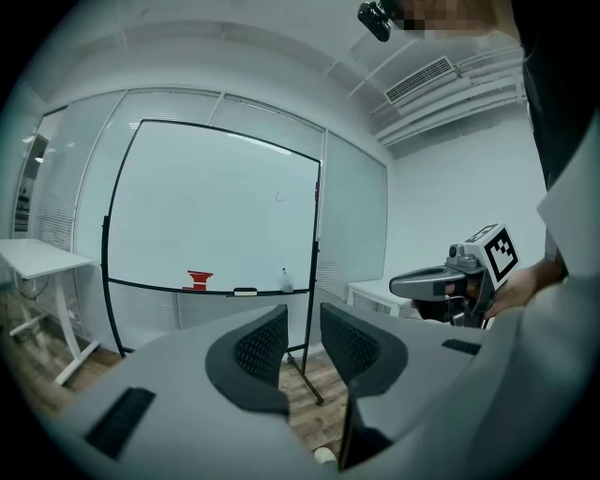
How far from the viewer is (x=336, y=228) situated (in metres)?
1.350

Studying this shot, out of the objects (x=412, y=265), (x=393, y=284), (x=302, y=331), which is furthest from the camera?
(x=412, y=265)

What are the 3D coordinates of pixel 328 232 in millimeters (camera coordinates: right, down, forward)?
(254, -57, 1310)

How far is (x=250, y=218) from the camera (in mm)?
728

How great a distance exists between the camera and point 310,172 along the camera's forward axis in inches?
35.44

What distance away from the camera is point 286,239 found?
822 mm

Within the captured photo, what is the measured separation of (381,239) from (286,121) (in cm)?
173.8

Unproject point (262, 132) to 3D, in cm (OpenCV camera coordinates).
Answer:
(-33.9, -93.1, 105.6)

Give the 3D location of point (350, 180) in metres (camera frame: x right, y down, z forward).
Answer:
(0.534, -0.635, 1.447)

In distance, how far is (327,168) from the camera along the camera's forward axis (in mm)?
1314

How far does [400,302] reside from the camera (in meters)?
0.911

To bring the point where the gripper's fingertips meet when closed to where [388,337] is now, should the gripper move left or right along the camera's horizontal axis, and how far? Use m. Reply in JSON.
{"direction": "right", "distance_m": 0.027}

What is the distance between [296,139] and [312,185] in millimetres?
671

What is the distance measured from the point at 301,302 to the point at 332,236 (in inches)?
26.18

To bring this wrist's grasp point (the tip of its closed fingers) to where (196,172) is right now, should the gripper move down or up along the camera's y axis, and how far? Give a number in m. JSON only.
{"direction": "up", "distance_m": 0.387}

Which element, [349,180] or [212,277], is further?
[349,180]

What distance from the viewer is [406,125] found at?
1.342 m

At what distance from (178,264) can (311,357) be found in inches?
56.21

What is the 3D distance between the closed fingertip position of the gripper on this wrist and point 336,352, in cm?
4.3

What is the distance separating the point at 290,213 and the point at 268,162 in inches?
13.01

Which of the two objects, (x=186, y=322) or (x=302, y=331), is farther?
(x=302, y=331)

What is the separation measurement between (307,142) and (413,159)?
5.278 feet

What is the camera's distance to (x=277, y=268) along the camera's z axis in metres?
0.796

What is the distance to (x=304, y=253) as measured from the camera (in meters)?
0.878

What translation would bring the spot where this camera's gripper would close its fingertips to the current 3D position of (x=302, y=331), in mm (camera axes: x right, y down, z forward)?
(0, 813, 1063)

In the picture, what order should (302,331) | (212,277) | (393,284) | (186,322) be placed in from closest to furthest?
1. (393,284)
2. (212,277)
3. (186,322)
4. (302,331)
